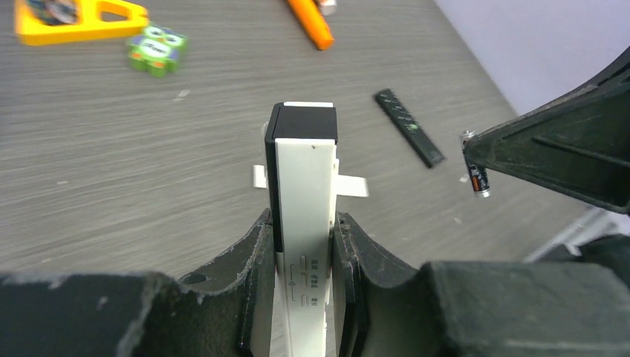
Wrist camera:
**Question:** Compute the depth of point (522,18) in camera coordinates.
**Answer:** 68.1 cm.

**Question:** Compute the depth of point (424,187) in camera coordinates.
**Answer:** 48.5 cm.

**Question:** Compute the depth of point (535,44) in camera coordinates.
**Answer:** 67.3 cm.

